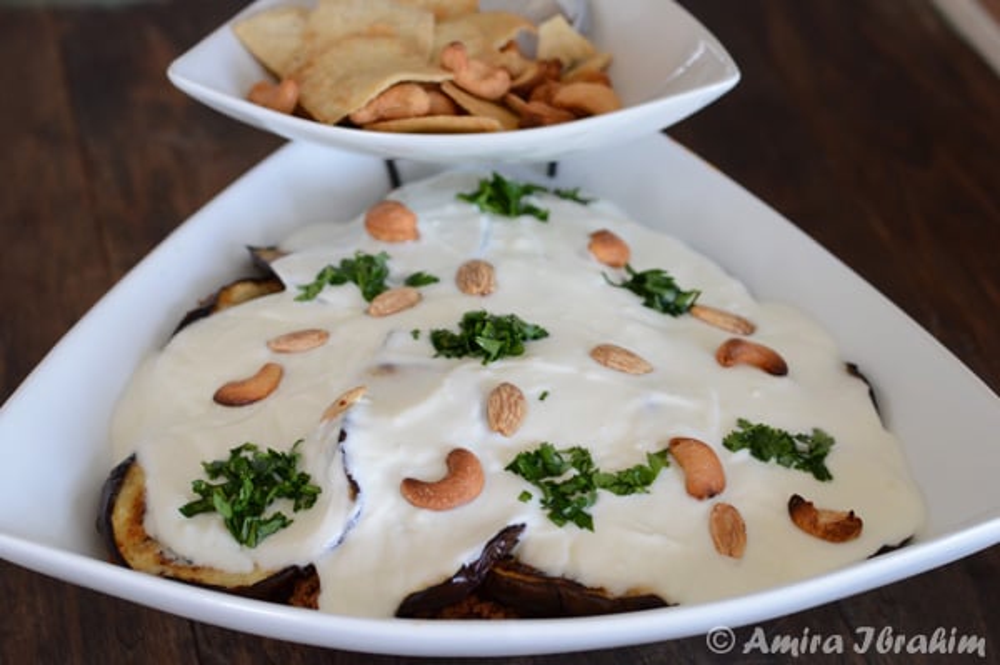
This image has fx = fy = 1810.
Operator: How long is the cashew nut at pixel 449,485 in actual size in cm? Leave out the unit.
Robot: 2.4
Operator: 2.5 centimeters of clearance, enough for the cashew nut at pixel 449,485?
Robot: yes
